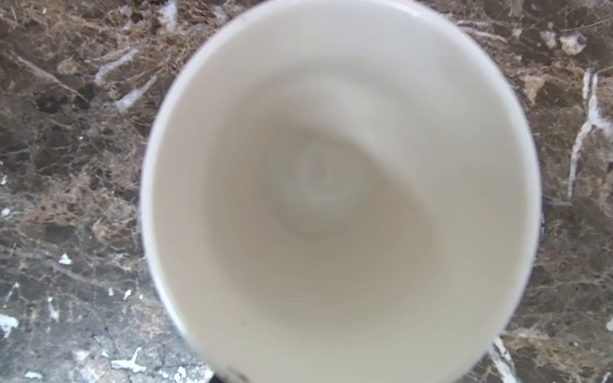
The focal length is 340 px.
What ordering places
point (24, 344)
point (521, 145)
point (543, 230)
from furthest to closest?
point (543, 230)
point (24, 344)
point (521, 145)

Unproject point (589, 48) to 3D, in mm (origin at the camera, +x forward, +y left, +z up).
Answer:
(188, -164, 78)

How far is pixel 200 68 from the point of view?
65 mm

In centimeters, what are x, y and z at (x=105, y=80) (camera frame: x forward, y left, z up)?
(16.4, 9.7, 5.1)

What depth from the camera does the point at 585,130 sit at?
0.187 m

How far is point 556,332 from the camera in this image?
18.1 cm

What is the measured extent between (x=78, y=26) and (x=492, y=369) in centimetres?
26.3

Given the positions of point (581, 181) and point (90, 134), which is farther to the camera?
point (581, 181)

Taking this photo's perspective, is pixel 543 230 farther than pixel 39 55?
Yes

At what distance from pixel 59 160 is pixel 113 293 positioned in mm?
63

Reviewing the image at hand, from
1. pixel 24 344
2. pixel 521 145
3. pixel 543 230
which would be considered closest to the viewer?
pixel 521 145

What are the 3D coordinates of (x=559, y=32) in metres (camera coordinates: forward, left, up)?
(0.187, -0.146, 0.086)

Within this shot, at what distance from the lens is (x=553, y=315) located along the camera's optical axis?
0.595ft

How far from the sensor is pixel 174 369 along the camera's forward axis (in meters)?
0.164

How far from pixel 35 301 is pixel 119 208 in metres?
0.052

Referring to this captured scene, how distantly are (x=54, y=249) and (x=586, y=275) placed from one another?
0.271m

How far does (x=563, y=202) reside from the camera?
0.604ft

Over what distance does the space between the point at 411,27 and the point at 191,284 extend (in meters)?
0.066

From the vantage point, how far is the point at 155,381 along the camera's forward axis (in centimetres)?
16.3

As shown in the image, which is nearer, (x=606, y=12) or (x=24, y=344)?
(x=24, y=344)

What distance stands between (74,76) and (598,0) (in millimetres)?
289

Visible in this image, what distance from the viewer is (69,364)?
16.0 centimetres

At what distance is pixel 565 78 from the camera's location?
0.187 meters
